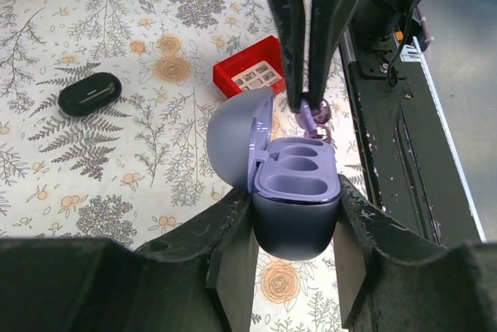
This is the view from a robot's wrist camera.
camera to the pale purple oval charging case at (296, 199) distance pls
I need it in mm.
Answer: ~99 millimeters
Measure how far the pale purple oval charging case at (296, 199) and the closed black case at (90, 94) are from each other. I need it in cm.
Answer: ~38 centimeters
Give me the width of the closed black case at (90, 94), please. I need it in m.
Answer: ~0.04 meters
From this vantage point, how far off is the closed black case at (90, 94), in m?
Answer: ~0.39 meters
